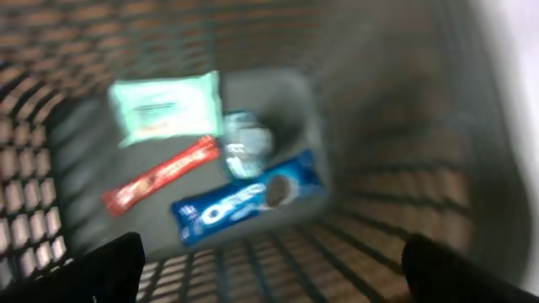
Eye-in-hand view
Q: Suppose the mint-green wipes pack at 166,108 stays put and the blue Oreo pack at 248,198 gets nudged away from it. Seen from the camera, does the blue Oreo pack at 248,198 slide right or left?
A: right
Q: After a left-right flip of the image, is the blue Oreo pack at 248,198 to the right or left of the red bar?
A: left
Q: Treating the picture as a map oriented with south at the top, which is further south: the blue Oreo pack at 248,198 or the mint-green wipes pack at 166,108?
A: the mint-green wipes pack
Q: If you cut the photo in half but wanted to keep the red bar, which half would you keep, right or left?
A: left
